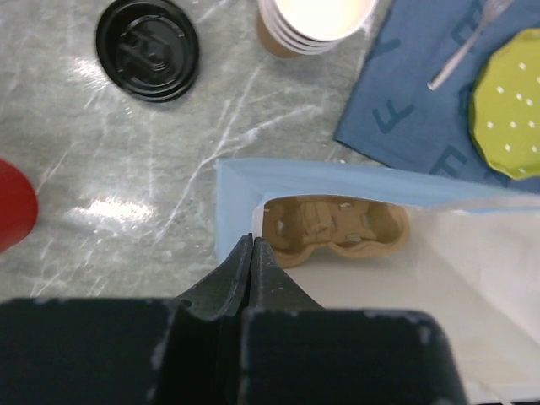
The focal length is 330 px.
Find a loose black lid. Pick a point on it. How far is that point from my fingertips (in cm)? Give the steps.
Where the fingertips would meet: pixel (255, 243), depth ≈ 14.9 cm
Loose black lid: pixel (148, 45), depth ≈ 30.4 cm
Ahead = object depth − fingertip depth = 30.4 − 14.9 = 15.5 cm
Right of the fingertips ≈ -10.6 cm
Down from the fingertips ≈ -16.5 cm
Total distance = √(ahead² + right² + down²) = √(15.5² + (-10.6)² + (-16.5)²) = 25.0 cm
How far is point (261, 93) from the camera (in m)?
0.380
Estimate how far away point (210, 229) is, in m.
0.402
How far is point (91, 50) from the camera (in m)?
0.333
